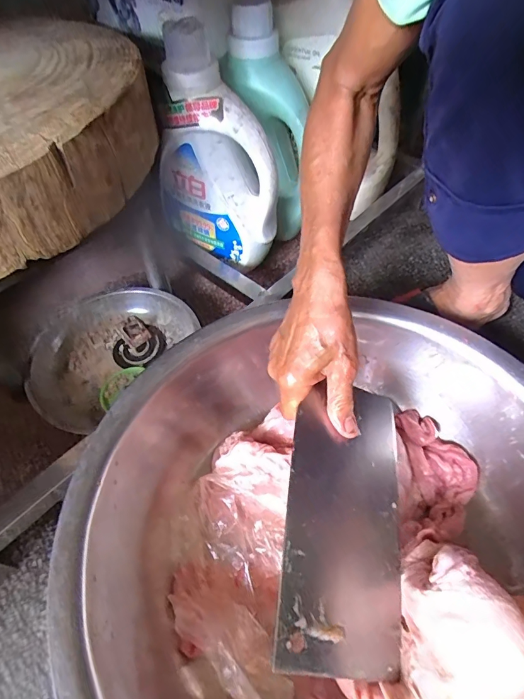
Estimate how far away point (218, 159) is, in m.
0.47
